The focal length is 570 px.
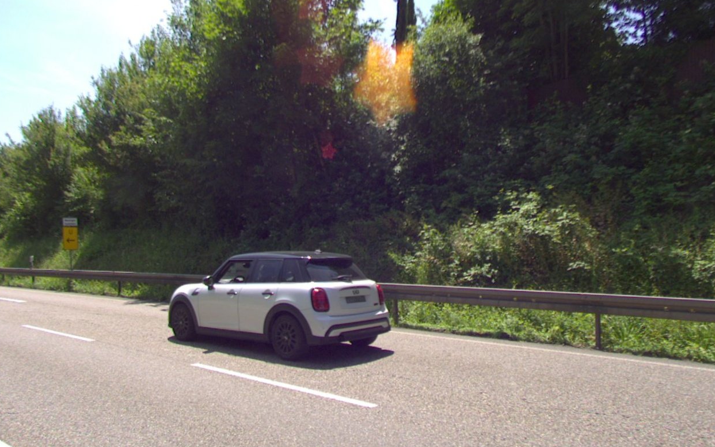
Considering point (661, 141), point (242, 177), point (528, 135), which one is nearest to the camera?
point (661, 141)

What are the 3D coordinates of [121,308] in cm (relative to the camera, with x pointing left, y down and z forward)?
(628, 219, 1494)

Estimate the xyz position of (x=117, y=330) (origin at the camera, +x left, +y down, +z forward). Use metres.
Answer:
(4.51, 1.95, 10.57)

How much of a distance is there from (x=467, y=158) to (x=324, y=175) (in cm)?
508

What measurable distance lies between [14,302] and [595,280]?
1643 cm

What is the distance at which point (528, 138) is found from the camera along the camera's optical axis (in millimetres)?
15795

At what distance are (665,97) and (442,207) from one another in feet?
19.7

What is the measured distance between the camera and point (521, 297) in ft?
32.5

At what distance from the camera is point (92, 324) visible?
11.6 metres

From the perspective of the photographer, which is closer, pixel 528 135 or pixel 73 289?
pixel 528 135

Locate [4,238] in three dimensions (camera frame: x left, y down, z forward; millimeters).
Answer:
(24594, 994, 38939)

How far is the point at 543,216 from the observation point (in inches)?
477

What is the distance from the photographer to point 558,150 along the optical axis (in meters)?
14.4

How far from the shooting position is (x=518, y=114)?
646 inches

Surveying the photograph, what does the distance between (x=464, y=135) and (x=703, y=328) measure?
866cm

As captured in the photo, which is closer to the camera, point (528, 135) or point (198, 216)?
point (528, 135)

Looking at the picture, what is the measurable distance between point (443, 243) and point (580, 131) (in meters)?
4.44

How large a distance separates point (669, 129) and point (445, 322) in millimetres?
9937

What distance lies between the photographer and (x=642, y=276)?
10.6m

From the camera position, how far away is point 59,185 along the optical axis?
106 feet

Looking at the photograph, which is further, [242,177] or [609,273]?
[242,177]

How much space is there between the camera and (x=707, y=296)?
26.5 feet

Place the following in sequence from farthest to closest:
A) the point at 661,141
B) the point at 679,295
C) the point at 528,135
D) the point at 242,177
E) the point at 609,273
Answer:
the point at 242,177
the point at 528,135
the point at 661,141
the point at 609,273
the point at 679,295
